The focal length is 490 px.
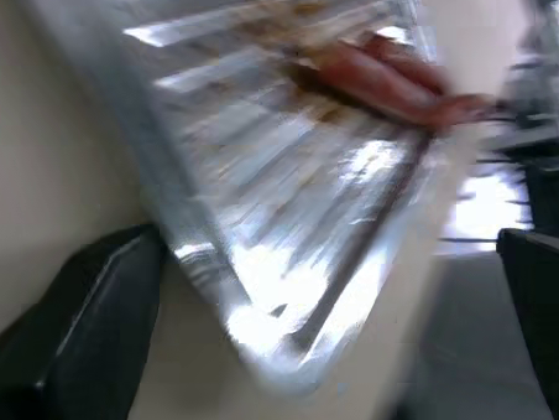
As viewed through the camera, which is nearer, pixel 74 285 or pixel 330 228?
pixel 74 285

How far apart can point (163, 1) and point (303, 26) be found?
6.8 centimetres

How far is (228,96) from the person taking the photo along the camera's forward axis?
0.134 m

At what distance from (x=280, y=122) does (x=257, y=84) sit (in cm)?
1.3

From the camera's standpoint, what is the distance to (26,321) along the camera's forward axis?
63 mm

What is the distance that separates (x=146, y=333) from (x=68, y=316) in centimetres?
2.4

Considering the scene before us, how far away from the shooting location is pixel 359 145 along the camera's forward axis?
187 millimetres

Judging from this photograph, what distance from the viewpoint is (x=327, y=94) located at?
0.178 m

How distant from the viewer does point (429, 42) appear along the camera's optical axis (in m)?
0.263

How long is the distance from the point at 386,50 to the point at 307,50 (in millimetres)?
44

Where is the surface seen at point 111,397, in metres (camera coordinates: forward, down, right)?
(0.071, 0.027, -0.024)

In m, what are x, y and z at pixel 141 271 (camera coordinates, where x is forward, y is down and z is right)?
(0.084, 0.010, -0.023)

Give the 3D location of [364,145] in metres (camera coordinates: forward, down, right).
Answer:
(0.191, -0.025, 0.033)

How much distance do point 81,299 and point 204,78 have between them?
7.7 cm

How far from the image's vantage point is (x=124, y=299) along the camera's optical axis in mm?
76

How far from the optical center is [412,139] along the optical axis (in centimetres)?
22.4

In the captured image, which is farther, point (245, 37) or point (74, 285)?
point (245, 37)

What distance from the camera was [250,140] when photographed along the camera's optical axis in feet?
0.454

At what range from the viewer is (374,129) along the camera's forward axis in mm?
200

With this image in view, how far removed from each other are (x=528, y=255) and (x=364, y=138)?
0.369 feet
